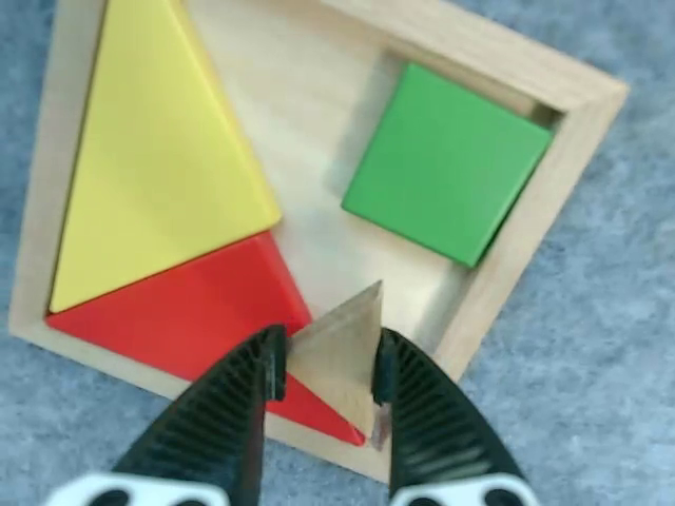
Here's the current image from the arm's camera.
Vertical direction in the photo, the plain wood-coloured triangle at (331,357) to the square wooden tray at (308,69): up.
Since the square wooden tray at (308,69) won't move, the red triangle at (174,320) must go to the right in the image to meet it.
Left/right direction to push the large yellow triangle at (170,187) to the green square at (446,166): right.
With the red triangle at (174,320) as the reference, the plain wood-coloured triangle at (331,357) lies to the right in the picture.
